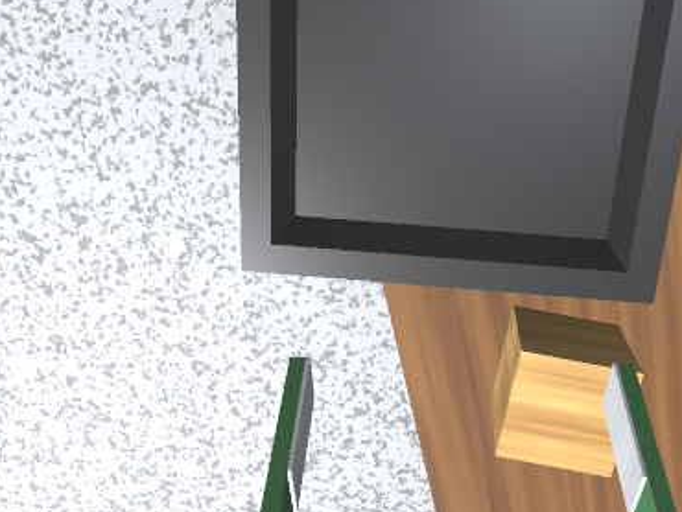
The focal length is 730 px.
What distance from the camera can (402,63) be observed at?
16.2cm

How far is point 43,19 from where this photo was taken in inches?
6.90

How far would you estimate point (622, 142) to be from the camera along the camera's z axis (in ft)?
0.521

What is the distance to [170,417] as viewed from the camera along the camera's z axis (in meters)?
0.203

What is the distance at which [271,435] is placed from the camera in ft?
0.656

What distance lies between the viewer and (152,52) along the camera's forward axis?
0.174 metres

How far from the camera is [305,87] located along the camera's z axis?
167 millimetres
